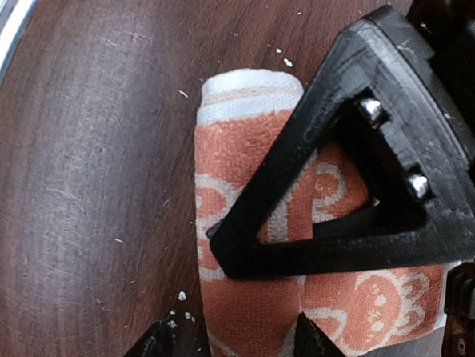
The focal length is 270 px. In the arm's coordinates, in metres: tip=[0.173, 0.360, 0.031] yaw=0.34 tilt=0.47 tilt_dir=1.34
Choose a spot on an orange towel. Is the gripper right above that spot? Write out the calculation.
Orange towel: at (367, 311)
Spot straight below the gripper: (233, 335)
Offset right in the image ~ 0.071 m
Offset up in the image ~ -0.008 m (as if seen from straight overhead; perspective puts the point's pixel above the landing spot)
Image right, in the arm's axes = (cos(yaw), sin(yaw)) = (cos(0.34), sin(0.34)) = (0.943, 0.333)
Image up, in the arm's axes = (-sin(yaw), cos(yaw)) = (-0.333, 0.943)
Move = offset right * image right + offset up * image up = 0.071 * (0.943, 0.333) + (-0.008) * (-0.333, 0.943) = (0.070, 0.016) m
New position = tip + move = (0.173, 0.360) + (0.070, 0.016) = (0.243, 0.376) m
Distance to move = sqrt(0.070**2 + 0.016**2) = 0.072 m
Lined up (within 0.02 m)? 0.072 >= 0.02, so no
